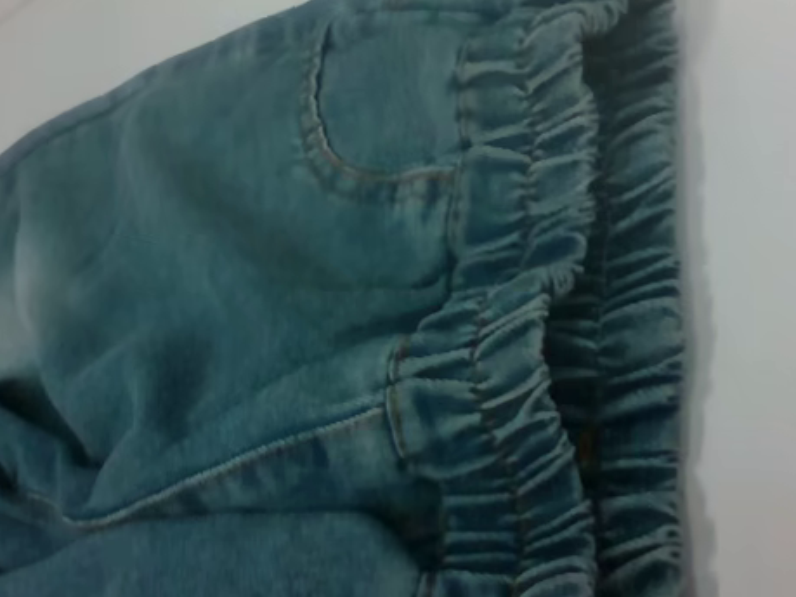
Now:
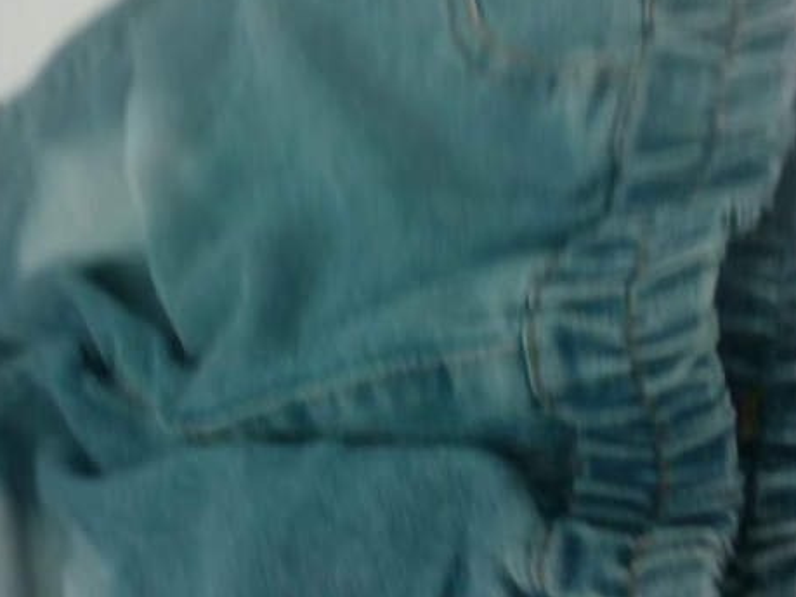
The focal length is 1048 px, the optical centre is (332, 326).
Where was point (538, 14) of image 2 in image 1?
[379, 138]
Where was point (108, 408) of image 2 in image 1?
[8, 517]
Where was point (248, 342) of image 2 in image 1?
[135, 445]
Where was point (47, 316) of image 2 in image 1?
out of view
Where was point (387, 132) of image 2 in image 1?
[256, 245]
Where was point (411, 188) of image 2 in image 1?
[277, 295]
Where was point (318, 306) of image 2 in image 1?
[197, 407]
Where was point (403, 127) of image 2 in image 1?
[270, 240]
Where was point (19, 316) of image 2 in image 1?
out of view
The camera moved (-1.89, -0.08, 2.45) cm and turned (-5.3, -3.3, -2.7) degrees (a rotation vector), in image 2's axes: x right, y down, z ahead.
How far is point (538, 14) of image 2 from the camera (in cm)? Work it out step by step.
Same point in image 1: (379, 138)
Lens distortion: small
Without the rotation = (379, 138) rotated by (5.3, 3.3, 2.7) degrees = (453, 39)
Parallax in x = 453 - 538 = -85 px
Pixels from centre = 453 - 332 = 121 px
Depth = (focal length * move right - pixels from centre * move ahead) / parallax = (1048 * (-1.89) - 121 * 2.45) / (-85) = (-1980.72 - 296.45) / (-85) = -2277.17 / (-85) = 26.8 cm
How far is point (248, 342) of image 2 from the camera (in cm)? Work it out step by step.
Same point in image 1: (135, 445)
Lens distortion: small
Without the rotation = (135, 445) rotated by (5.3, 3.3, 2.7) degrees = (195, 339)
Parallax in x = 195 - 248 = -53 px
Pixels from centre = 195 - 332 = -137 px
Depth = (focal length * move right - pixels from centre * move ahead) / parallax = (1048 * (-1.89) - (-137) * 2.45) / (-53) = (-1980.72 - (-335.65)) / (-53) = -1645.07 / (-53) = 31.0 cm
